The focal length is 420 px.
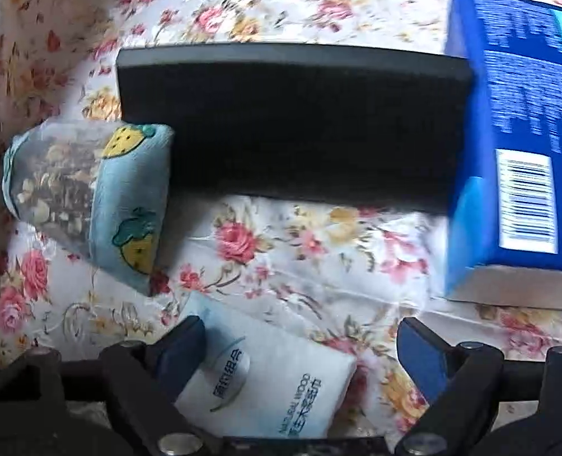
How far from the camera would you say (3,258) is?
0.712ft

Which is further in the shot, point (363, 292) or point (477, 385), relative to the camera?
point (363, 292)

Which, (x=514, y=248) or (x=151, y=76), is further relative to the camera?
(x=151, y=76)

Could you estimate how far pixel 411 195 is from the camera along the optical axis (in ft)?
0.60

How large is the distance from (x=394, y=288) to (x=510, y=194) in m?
0.07

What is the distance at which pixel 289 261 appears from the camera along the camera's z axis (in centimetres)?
19.4

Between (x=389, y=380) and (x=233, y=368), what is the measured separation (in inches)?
2.82

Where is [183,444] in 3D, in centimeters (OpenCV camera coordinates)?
(-1.5, 3.3, 5.7)

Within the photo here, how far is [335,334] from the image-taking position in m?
0.18

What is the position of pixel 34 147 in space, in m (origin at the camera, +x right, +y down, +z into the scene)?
(-0.130, -0.042, 0.190)

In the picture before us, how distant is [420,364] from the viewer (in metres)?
0.11

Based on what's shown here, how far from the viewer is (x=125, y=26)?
283 mm

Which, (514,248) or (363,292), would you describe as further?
(363,292)

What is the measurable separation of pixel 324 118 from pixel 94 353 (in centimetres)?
15.7

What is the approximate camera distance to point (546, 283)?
0.13m

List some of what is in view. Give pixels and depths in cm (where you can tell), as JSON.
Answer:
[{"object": "black block", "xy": [294, 122], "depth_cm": 17.6}, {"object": "white tissue pack", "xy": [267, 385]}, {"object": "blue Tempo pack", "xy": [552, 156], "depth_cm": 13.3}]

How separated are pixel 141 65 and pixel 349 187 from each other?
0.368 ft

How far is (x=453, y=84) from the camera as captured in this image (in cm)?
15.2
